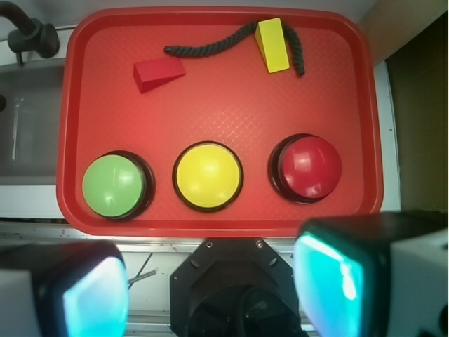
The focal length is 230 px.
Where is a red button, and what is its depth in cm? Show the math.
Pixel: (311, 161)
Opposite edges: (283, 153), (338, 181)
Size in pixels = √((338 − 283)² + (181 − 153)²) = 62 px
Physical size ≈ 7.5 cm
Depth = focal length × physical size ÷ size in pixels = 230 × 7.5 ÷ 62 = 27.8 cm
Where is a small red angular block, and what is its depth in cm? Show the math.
Pixel: (153, 73)
Opposite edges: (134, 79), (180, 60)
Size in pixels = √((180 − 134)² + (79 − 60)²) = 50 px
Physical size ≈ 6.6 cm
Depth = focal length × physical size ÷ size in pixels = 230 × 6.6 ÷ 50 = 30.4 cm
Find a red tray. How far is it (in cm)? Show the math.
Pixel: (228, 102)
Opposite edges: (60, 122), (377, 122)
Size in pixels = 377 − 60 = 317 px
Physical size ≈ 41.3 cm
Depth = focal length × physical size ÷ size in pixels = 230 × 41.3 ÷ 317 = 30.0 cm
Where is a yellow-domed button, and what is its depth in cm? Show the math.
Pixel: (208, 173)
Opposite edges: (173, 176), (242, 176)
Size in pixels = 242 − 173 = 69 px
Physical size ≈ 7.9 cm
Depth = focal length × physical size ÷ size in pixels = 230 × 7.9 ÷ 69 = 26.3 cm
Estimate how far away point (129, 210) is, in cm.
25.4
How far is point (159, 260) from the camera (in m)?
0.29
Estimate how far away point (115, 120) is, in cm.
30.2
